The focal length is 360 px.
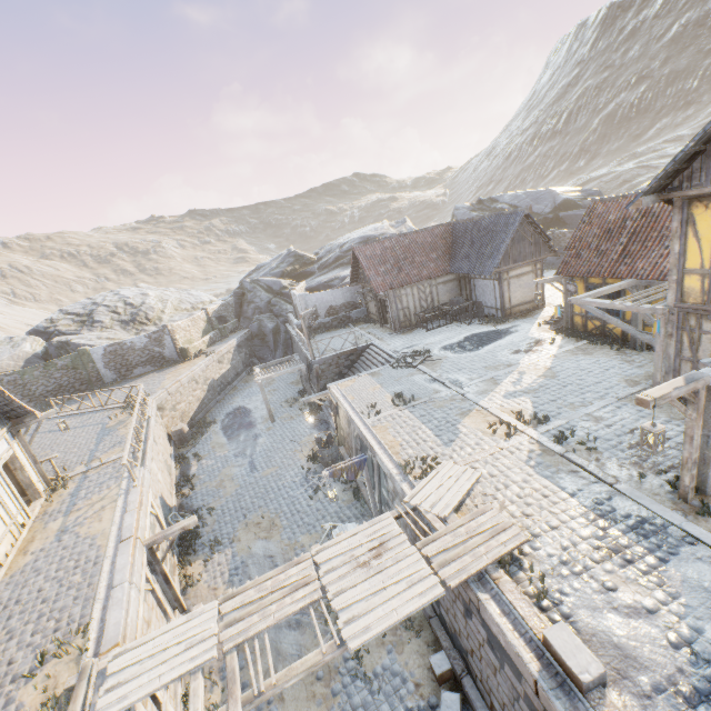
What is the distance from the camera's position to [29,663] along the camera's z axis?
743 cm

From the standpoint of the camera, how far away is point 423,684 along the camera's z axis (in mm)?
8336

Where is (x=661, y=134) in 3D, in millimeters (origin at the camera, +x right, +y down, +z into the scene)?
(59512, -42879, 69125)

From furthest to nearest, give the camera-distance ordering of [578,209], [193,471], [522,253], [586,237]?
[578,209], [522,253], [193,471], [586,237]

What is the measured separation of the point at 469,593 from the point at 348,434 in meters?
9.69

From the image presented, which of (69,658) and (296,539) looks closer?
(69,658)

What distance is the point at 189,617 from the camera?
7.32 meters

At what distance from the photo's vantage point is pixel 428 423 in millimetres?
12648

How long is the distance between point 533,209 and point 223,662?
40.4m

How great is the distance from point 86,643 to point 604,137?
361 ft

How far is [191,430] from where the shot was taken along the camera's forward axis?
79.8 ft

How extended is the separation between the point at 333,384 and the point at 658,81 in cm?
10447

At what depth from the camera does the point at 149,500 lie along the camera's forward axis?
12.7 metres

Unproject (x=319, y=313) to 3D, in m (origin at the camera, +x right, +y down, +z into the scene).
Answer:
(-2.95, -3.40, 29.02)

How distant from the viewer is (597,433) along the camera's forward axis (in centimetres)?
1023

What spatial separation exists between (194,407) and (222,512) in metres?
11.9

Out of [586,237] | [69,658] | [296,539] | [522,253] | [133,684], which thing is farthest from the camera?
[522,253]

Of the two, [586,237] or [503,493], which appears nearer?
[503,493]

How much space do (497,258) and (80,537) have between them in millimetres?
21781

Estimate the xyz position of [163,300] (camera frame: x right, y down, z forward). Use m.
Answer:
(-21.24, -6.10, 39.41)

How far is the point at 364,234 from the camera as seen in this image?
42312 millimetres

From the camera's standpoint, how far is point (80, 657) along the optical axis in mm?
7324
